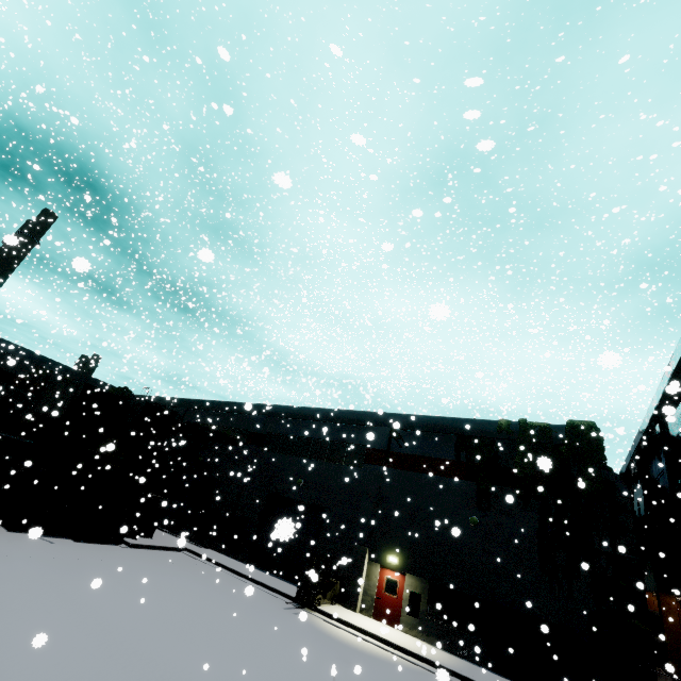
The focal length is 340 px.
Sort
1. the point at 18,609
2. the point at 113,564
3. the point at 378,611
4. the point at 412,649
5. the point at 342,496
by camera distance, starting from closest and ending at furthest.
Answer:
the point at 18,609, the point at 412,649, the point at 113,564, the point at 378,611, the point at 342,496

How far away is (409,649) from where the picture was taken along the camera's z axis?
561 inches

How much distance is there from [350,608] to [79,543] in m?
14.6

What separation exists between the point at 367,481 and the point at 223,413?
16047 mm

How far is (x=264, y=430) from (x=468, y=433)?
52.1 ft

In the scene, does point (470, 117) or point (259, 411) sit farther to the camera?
point (259, 411)

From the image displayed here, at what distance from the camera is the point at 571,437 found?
17078 mm

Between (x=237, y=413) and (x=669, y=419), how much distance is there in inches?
1172

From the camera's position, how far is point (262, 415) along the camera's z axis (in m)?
28.3

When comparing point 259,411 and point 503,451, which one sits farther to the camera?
point 259,411

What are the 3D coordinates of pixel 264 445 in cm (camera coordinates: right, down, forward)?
(-603, 831, 2698)

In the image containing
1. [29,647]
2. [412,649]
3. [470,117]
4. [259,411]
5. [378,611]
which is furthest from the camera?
[259,411]

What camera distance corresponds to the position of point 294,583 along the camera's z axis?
810 inches

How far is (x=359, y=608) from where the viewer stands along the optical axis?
58.9 feet

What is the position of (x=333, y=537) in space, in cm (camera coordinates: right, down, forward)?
(-42, 1190, 2053)

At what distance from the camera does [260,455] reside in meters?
26.5

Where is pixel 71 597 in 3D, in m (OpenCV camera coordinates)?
(-8.84, 8.45, 11.20)

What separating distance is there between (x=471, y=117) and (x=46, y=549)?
22.1m

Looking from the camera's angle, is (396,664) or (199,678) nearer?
(199,678)

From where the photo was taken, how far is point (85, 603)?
434 inches

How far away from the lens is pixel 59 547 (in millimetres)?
16125

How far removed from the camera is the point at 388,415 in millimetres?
22656

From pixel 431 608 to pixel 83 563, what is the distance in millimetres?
16085
